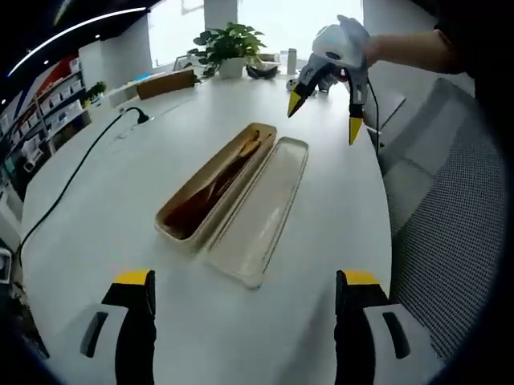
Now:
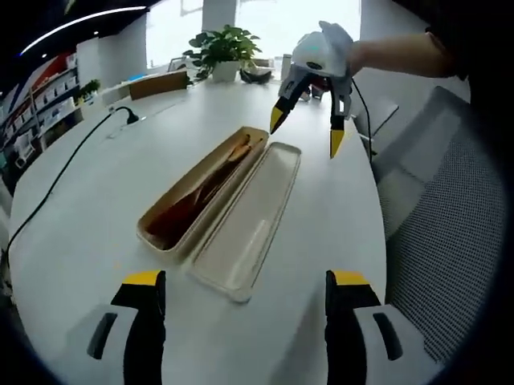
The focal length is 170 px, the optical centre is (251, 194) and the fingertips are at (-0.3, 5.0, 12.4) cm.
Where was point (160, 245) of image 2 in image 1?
[177, 235]
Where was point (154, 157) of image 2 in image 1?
[166, 155]
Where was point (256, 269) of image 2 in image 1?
[267, 256]
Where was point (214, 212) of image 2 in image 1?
[228, 204]
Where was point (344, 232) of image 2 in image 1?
[351, 224]
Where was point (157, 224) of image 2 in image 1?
[174, 217]
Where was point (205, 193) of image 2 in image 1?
[218, 187]
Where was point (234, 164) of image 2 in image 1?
[245, 159]
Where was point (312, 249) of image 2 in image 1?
[320, 240]
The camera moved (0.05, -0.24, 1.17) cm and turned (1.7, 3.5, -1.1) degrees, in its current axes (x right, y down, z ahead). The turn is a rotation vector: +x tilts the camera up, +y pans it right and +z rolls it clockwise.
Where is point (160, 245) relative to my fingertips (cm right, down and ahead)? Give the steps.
In image 1: (177, 235)
Lens distortion: too large to triangulate
Depth by eye: about 13.3 cm
Right of the camera: about -8.2 cm
Down from the camera: about 4.7 cm
Offset = (right, down, depth) - fingertips = (-8.2, 4.7, 13.3) - (-0.3, 5.0, 12.4) = (-7.9, -0.3, 0.9) cm
Would the fingertips close on that exact spot? no
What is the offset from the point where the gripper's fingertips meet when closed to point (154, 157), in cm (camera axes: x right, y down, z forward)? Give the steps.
In image 1: (166, 155)
Lens distortion: too large to triangulate
Depth by eye: about 24.6 cm
Right of the camera: about -16.1 cm
Down from the camera: about -6.1 cm
Offset = (right, down, depth) - fingertips = (-16.1, -6.1, 24.6) - (-0.3, 5.0, 12.4) = (-15.8, -11.1, 12.2) cm
Would the fingertips close on that exact spot? no
